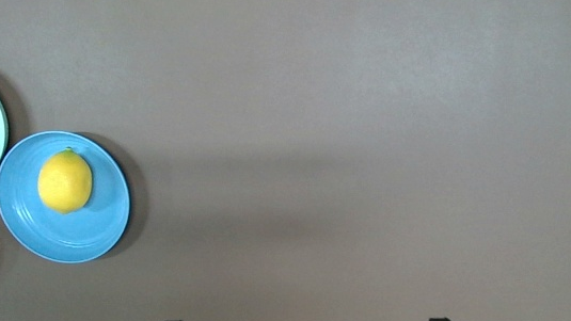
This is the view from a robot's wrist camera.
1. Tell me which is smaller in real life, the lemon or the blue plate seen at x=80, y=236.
The lemon
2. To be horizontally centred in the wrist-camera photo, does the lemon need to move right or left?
Right
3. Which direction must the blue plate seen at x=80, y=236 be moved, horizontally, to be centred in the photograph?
Right
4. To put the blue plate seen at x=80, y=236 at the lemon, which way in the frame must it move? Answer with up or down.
Up
